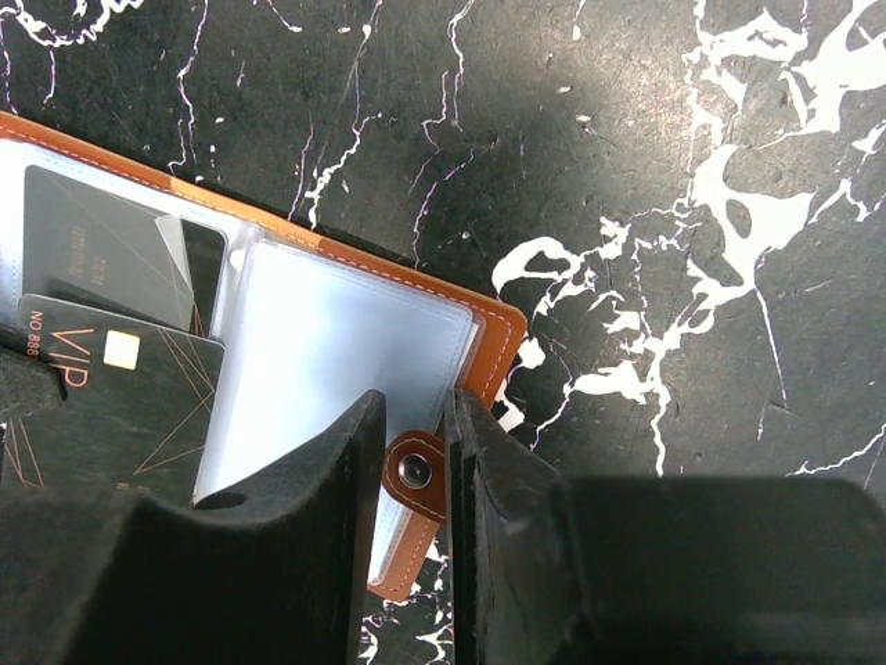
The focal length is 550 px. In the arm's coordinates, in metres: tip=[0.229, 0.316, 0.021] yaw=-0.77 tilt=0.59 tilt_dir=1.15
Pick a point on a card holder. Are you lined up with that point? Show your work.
Card holder: at (321, 322)
Going straight down, the gripper lands at: (415, 396)
Error right in the image ≈ -0.027 m
Error up in the image ≈ 0.020 m
Image right, in the arm's axes = (cos(yaw), sin(yaw)) = (cos(-0.77), sin(-0.77)) = (0.718, -0.696)
Image up, in the arm's axes = (-sin(yaw), cos(yaw)) = (0.696, 0.718)
Move = error right × image right + error up × image up = -0.027 × (0.718, -0.696) + 0.020 × (0.696, 0.718) = (-0.005, 0.033) m
Target = tip + move = (0.229, 0.316) + (-0.005, 0.033) = (0.224, 0.349) m
Length of the move = √((-0.005)² + 0.033²) = 0.033 m
Lined up (within 0.02 m)? 0.033 ≥ 0.02, so no
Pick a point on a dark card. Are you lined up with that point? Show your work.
Dark card: at (103, 250)
Going straight down, the gripper lands at: (415, 396)
Error right in the image ≈ -0.086 m
Error up in the image ≈ 0.038 m
Image right, in the arm's axes = (cos(yaw), sin(yaw)) = (cos(-0.77), sin(-0.77)) = (0.718, -0.696)
Image up, in the arm's axes = (-sin(yaw), cos(yaw)) = (0.696, 0.718)
Move = error right × image right + error up × image up = -0.086 × (0.718, -0.696) + 0.038 × (0.696, 0.718) = (-0.035, 0.087) m
Target = tip + move = (0.229, 0.316) + (-0.035, 0.087) = (0.194, 0.403) m
Length of the move = √((-0.035)² + 0.087²) = 0.094 m
Lined up (within 0.02 m)? 0.094 ≥ 0.02, so no
